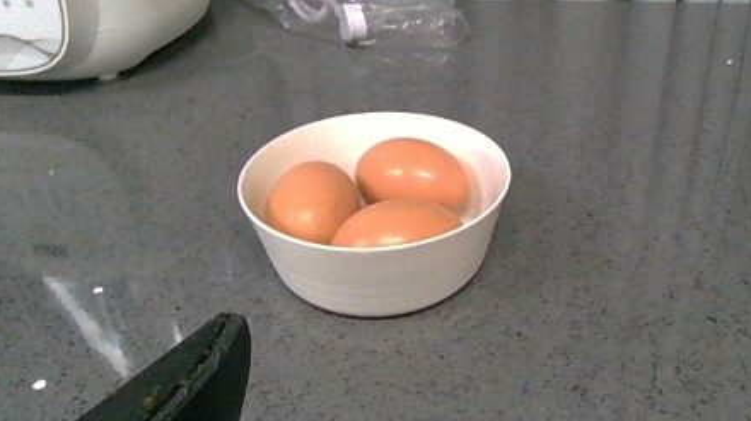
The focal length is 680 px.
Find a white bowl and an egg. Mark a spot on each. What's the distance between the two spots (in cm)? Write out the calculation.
White bowl: at (383, 282), depth ≈ 26.3 cm
Egg: at (391, 222), depth ≈ 27.2 cm
Offset in the image plane ≈ 2.3 cm
Depth offset = 27.2 - 26.3 = 0.9 cm
Distance = √(offset in the image plane² + depth offset²) = √(2.3² + 0.9²) = 2.5 cm
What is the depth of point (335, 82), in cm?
51.0
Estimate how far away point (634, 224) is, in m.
0.349
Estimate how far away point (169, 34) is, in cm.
52.9
